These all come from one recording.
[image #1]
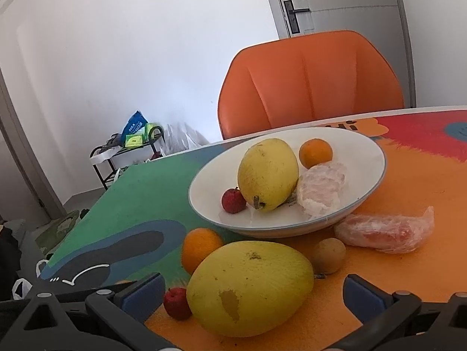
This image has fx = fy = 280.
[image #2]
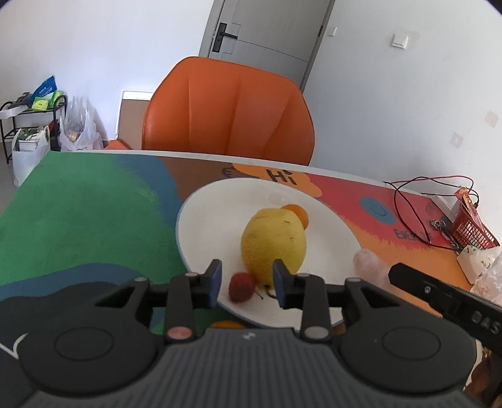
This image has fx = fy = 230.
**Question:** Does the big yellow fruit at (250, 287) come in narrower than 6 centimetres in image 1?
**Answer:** No.

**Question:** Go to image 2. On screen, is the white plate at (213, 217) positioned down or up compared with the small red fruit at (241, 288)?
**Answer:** Up.

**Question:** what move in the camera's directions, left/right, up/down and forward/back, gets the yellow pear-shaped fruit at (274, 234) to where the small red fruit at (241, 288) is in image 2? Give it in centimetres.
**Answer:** 2.7 centimetres left, 4.5 centimetres down, 0.5 centimetres back.

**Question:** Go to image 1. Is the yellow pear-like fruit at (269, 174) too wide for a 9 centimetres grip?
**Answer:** No.

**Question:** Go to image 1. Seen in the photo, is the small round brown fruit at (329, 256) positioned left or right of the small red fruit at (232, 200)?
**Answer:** Right.

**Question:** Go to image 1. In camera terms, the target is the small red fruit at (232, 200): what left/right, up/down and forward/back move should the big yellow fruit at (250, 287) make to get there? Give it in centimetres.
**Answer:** 1.9 centimetres left, 5.1 centimetres up, 13.3 centimetres forward.

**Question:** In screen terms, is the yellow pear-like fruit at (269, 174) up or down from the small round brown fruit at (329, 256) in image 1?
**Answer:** Up.

